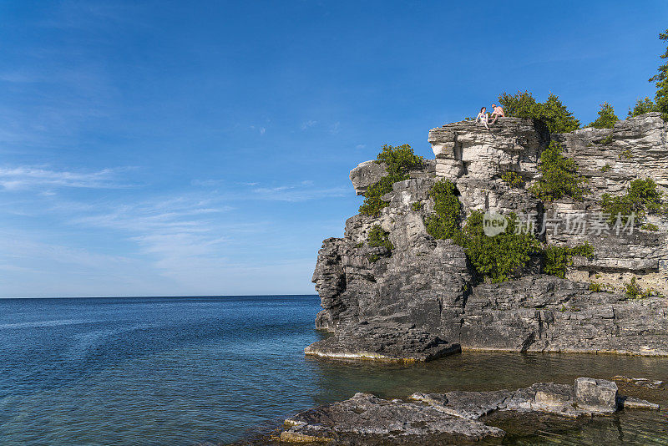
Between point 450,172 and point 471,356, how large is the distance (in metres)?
17.4

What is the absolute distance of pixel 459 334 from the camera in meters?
28.7

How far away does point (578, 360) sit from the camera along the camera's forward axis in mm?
24250

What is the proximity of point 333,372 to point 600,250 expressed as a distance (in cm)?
2432

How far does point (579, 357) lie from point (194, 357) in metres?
27.7

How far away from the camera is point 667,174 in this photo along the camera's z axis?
32.9 meters

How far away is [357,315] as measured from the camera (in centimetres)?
3872

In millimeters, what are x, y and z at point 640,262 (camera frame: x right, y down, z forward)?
(24268, 3145, 30500)

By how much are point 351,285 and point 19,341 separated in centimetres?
3869

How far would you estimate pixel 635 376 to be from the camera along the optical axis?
20016 mm

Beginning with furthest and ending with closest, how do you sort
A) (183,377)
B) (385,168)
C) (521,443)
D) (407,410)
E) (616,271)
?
(385,168)
(616,271)
(183,377)
(407,410)
(521,443)

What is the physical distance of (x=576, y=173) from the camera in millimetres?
34625

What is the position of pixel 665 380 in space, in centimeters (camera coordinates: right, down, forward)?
(1652, 785, 1919)

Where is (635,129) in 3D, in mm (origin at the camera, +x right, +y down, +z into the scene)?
(25751, -7943, 32812)

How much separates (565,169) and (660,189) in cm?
771

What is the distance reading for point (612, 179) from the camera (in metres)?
33.9

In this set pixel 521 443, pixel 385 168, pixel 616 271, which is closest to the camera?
pixel 521 443

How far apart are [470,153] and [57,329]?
62.1 meters

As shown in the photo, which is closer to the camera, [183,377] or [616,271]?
[183,377]

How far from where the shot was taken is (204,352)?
32625mm

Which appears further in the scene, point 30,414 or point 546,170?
point 546,170

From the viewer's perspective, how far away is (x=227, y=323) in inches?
2422

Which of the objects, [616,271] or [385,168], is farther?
[385,168]
